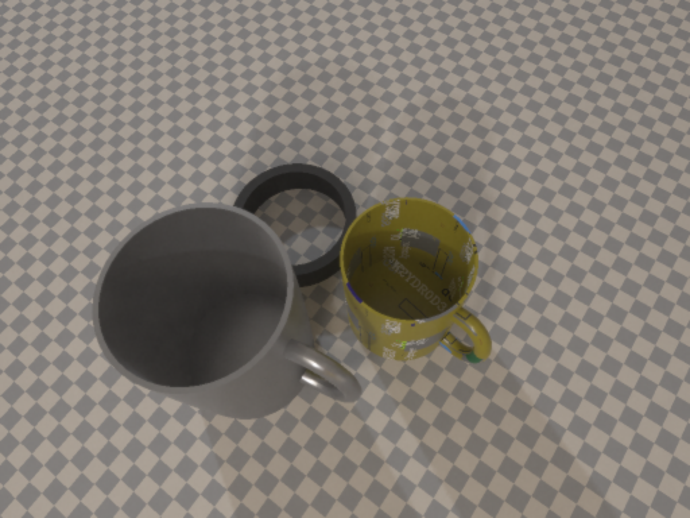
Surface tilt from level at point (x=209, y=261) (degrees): 89
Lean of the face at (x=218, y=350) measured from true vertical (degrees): 90
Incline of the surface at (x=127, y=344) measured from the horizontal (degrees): 90
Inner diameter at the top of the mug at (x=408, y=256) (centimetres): 7.1
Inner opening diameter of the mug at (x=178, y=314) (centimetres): 8.8
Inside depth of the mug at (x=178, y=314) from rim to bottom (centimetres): 11.9
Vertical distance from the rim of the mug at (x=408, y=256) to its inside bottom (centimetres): 8.1
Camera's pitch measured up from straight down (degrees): 24
